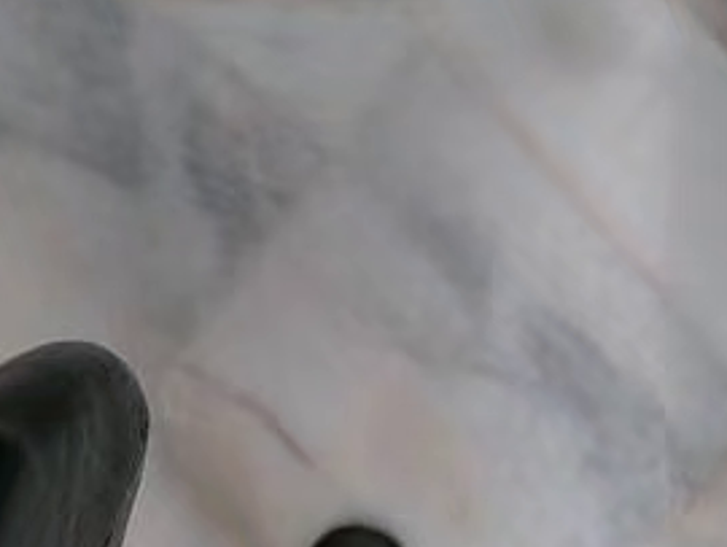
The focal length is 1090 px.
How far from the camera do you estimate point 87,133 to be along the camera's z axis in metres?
0.67

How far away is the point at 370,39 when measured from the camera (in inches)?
26.19

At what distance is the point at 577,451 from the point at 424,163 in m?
0.19

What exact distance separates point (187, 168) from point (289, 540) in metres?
0.23

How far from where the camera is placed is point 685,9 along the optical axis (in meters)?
0.66

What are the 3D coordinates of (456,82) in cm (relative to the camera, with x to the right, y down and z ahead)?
(5.5, -11.4, 66.0)

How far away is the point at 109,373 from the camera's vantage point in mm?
96

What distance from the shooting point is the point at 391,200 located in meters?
0.65

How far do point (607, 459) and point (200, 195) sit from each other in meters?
0.29

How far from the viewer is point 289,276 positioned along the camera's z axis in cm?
65.0

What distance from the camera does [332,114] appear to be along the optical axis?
0.66 m

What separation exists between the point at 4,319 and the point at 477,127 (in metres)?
0.31

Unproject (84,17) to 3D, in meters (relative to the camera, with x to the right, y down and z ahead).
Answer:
(-0.173, -0.158, 0.674)

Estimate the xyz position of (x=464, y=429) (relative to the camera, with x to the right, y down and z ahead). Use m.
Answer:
(0.058, 0.092, 0.635)

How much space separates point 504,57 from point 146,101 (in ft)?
0.72

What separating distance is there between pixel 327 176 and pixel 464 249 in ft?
0.30

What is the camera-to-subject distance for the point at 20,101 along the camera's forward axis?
2.197 ft

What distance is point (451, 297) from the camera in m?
0.65
